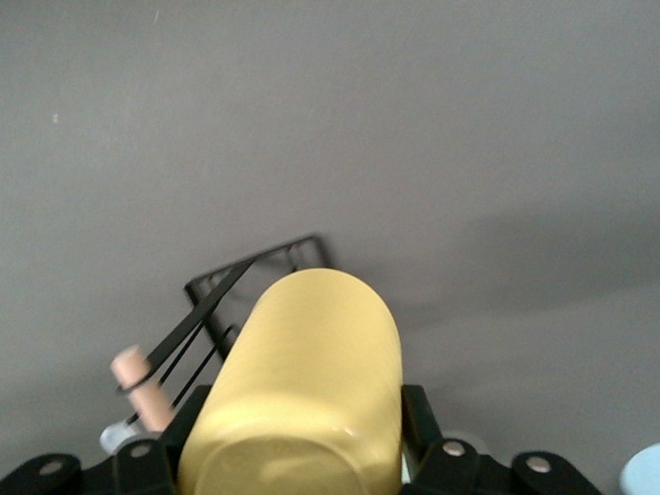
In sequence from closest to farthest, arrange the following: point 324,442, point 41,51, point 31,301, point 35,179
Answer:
1. point 324,442
2. point 41,51
3. point 35,179
4. point 31,301

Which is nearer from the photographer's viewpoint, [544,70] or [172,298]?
[544,70]

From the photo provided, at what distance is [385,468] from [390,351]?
4.7 cm

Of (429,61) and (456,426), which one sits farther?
(456,426)

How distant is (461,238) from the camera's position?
347mm

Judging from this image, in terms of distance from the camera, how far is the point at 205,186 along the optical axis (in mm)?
366

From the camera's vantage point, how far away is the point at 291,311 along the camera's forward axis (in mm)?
151

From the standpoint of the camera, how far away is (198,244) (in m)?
0.383

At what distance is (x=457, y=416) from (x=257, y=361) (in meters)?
0.329

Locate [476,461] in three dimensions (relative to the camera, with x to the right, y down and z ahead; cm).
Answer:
(3.6, 5.3, 10.6)

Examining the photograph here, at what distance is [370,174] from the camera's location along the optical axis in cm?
34.2

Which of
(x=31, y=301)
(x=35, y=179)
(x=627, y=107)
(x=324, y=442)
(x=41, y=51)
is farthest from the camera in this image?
(x=31, y=301)

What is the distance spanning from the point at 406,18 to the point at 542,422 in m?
0.353

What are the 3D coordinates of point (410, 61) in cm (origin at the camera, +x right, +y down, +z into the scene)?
(5.7, -13.1, 31.3)

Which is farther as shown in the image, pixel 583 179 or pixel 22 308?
pixel 22 308

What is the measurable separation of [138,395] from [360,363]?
0.457 feet

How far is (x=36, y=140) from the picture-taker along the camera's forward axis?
376mm

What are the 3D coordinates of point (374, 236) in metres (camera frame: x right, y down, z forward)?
(0.036, -0.009, 0.357)

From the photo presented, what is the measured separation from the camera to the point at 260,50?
326 mm

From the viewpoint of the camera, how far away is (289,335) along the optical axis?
0.446ft

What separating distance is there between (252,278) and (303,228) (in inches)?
2.62

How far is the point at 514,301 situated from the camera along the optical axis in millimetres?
356

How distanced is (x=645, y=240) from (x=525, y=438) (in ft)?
0.660
